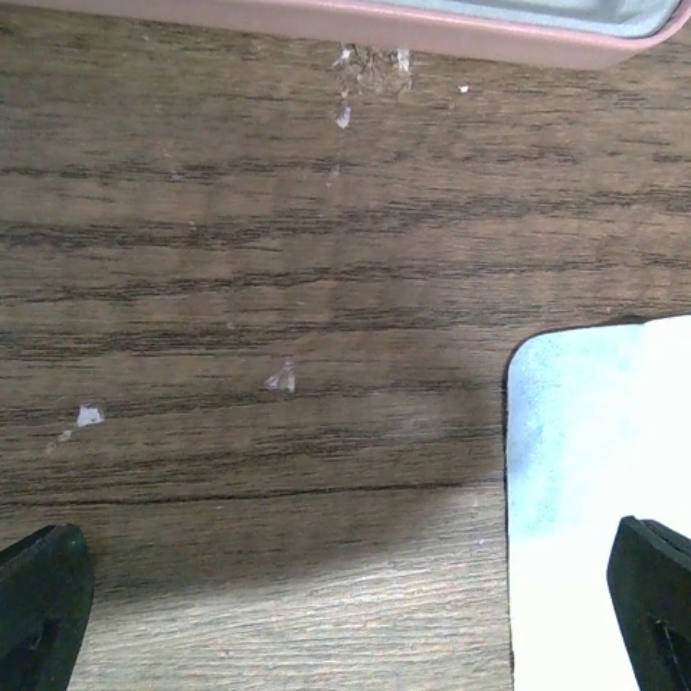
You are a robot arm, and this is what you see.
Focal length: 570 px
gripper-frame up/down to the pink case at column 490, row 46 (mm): 78 up
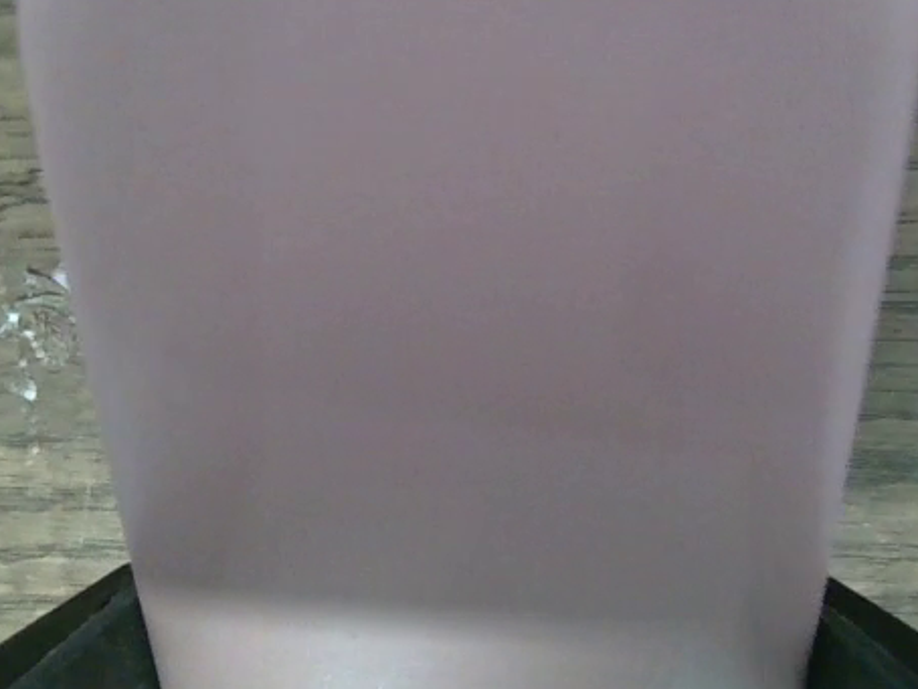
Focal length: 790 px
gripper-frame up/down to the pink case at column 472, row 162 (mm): 56 up
